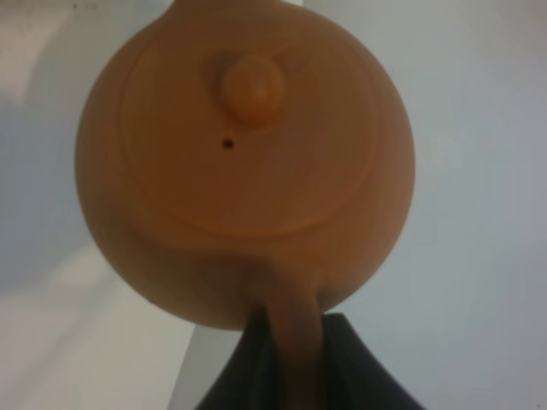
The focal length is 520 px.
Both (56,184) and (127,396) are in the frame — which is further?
(127,396)

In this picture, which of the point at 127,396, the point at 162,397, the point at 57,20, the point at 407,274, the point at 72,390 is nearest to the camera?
the point at 57,20

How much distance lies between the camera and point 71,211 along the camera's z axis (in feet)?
0.76

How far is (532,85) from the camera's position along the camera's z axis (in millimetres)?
400

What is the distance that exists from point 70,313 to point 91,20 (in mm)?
137

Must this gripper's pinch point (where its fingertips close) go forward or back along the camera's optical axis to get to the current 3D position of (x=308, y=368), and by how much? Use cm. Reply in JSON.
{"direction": "back", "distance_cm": 1.9}

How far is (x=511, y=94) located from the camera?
40.2 cm

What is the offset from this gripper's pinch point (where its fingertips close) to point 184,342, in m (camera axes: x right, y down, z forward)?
(-0.066, 0.066, 0.244)

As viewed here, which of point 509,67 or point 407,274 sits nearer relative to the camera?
point 509,67

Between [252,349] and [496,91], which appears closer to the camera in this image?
[252,349]

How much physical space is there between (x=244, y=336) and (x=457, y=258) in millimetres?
368

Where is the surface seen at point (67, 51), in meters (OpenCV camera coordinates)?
(-0.079, -0.059, 0.200)

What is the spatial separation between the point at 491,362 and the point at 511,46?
269 mm

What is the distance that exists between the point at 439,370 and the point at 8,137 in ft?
1.35

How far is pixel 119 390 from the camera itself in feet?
1.04

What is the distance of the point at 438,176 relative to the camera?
41.8cm

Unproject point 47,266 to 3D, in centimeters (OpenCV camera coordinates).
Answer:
(-10.0, 2.7, 23.1)

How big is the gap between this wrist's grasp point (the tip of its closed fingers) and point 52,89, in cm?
14.0

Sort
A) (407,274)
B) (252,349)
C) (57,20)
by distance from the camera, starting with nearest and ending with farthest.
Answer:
(252,349) < (57,20) < (407,274)

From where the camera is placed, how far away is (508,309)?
1.483 ft

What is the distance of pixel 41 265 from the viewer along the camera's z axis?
0.749ft

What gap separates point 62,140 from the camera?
214 millimetres

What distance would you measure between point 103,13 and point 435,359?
398 mm

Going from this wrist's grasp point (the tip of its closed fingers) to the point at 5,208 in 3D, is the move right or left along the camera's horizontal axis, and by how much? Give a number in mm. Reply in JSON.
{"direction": "left", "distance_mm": 106}

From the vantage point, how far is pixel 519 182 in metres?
0.42

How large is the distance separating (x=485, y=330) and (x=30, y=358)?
1.207ft

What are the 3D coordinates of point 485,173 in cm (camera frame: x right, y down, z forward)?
(16.8, -2.6, 41.7)
